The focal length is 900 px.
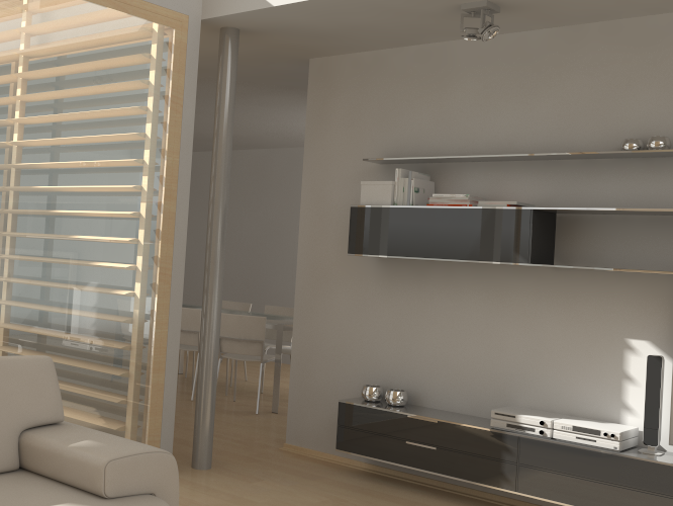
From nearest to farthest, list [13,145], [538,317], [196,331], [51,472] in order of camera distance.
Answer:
[51,472], [13,145], [538,317], [196,331]

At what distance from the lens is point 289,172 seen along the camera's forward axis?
1126 centimetres

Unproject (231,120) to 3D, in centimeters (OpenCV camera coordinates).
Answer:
(-64, -81, 546)

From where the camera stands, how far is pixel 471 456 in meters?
4.99

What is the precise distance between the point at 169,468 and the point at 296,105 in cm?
527

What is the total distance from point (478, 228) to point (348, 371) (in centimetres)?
144

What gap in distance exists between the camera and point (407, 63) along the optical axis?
571 cm

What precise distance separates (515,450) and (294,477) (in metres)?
1.36

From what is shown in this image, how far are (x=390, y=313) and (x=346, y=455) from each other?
3.24 feet

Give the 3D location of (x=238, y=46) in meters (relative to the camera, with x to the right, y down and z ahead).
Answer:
(-0.65, -1.38, 5.92)

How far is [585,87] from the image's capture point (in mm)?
5005

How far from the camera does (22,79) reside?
4347 millimetres

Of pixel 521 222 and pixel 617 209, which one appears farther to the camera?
pixel 521 222

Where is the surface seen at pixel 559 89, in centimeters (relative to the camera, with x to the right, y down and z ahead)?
(124, -91, 510)

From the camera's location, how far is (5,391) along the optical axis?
11.2 ft

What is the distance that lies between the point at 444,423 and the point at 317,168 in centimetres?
197

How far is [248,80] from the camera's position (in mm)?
7076

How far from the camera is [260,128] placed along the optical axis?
968 cm

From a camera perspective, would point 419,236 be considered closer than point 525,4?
No

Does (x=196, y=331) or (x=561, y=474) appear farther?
(x=196, y=331)

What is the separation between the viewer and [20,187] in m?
4.37

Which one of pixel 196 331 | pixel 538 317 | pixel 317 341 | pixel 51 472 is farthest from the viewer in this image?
pixel 196 331

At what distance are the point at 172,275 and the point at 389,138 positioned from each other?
166 centimetres
